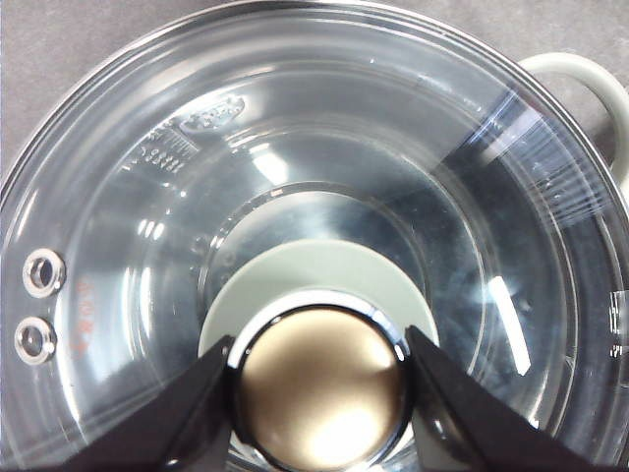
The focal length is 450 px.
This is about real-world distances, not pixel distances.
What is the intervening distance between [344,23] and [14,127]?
0.26m

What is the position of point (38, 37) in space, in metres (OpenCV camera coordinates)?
(-0.194, -0.133, 0.301)

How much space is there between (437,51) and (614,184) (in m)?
0.08

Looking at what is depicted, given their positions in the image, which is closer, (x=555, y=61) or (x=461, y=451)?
(x=461, y=451)

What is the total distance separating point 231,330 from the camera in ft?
0.43

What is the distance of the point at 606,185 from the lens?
166 mm

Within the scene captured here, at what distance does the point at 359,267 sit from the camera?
0.14m

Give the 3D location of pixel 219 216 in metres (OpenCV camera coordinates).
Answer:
(-0.060, -0.010, 0.248)

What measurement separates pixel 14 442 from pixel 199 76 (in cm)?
15.1

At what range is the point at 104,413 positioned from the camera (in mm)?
191

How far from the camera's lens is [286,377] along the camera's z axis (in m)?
0.10

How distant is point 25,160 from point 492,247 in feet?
0.69

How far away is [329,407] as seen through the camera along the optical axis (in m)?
0.11

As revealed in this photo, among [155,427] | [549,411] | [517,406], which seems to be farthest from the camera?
[517,406]

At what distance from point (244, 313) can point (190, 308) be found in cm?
12.8

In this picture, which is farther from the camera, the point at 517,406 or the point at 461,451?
the point at 517,406

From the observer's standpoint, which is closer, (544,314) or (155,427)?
(155,427)

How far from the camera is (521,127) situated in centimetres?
17.1

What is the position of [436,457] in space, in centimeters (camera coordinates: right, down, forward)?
(2.2, 4.5, 9.1)

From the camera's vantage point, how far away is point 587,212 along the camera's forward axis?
0.564ft

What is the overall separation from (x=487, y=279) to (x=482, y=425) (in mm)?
181

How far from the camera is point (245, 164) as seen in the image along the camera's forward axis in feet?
0.76

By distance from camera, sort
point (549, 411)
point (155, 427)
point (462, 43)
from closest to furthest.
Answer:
point (155, 427), point (462, 43), point (549, 411)
